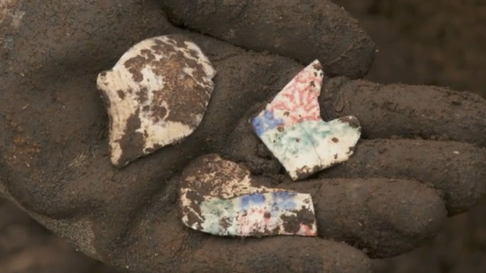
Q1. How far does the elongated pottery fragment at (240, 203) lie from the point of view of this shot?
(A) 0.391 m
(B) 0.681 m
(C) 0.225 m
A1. A

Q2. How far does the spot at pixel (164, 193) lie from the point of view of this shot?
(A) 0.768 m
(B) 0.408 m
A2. B

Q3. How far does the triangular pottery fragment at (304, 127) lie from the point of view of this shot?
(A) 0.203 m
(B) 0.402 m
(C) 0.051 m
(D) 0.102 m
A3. B

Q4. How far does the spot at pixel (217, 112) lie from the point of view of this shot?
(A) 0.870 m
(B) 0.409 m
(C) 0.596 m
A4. B

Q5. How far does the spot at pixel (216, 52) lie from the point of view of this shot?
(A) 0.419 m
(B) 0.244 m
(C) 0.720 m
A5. A

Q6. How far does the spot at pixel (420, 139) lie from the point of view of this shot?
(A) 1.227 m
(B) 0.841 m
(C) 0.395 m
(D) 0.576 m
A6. C

